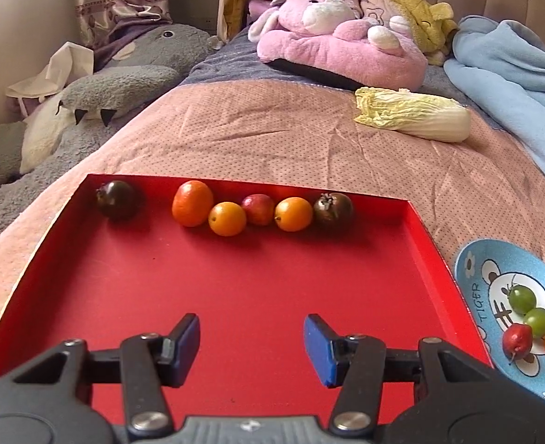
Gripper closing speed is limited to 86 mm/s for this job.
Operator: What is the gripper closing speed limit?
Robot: 86 mm/s
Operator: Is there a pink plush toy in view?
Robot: Yes, there is a pink plush toy at the back of the bed.
Operator: So how far away from us is the napa cabbage at x=414, y=114 in this picture in cm? No need to be exact. Answer in JSON.
Robot: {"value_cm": 52}
Operator: Please determine whether the spot at pixel x=105, y=302 is closer to the camera than the spot at pixel x=216, y=247. Answer in JSON.
Robot: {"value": true}
Operator: Is the red tray at x=200, y=286 nearer the camera than the spot at pixel x=209, y=22 is? Answer in JSON.
Robot: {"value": true}
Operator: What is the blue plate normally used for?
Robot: Holding or serving food
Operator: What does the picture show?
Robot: A gripper is over a red tray with a row of small round fruits or tomatoes, on a bed with plush toys, a cabbage and a blue plate nearby.
Operator: which is deeper the spot at pixel x=12, y=105 or the spot at pixel x=262, y=23
Answer in JSON.
Robot: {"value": "spot at pixel x=12, y=105"}
